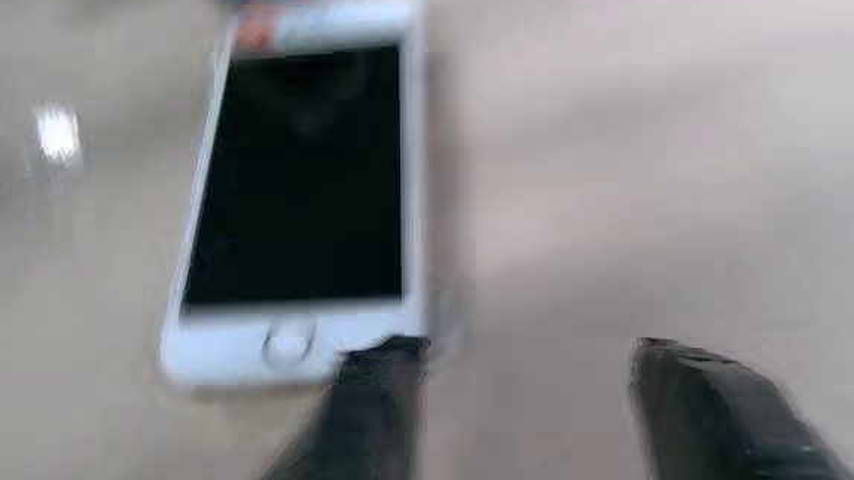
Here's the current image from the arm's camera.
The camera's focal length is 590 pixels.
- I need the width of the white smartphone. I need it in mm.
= 61
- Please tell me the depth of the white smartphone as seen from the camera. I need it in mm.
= 136
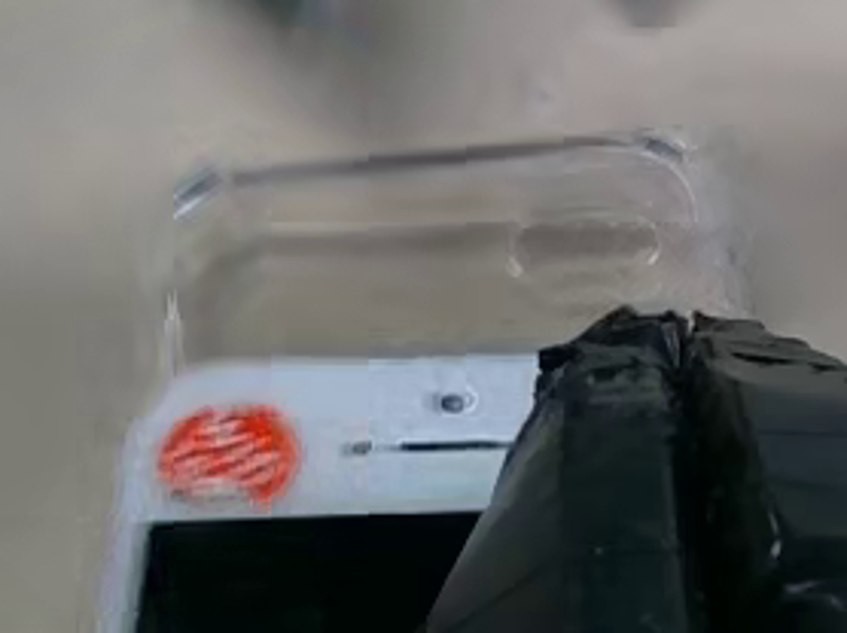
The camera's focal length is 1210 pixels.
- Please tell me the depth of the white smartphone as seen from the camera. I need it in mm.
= 108
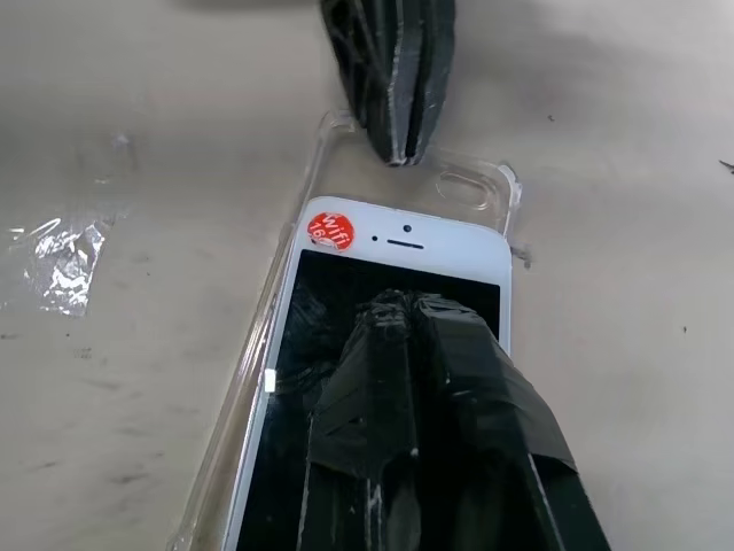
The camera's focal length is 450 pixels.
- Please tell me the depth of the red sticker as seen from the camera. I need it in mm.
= 113
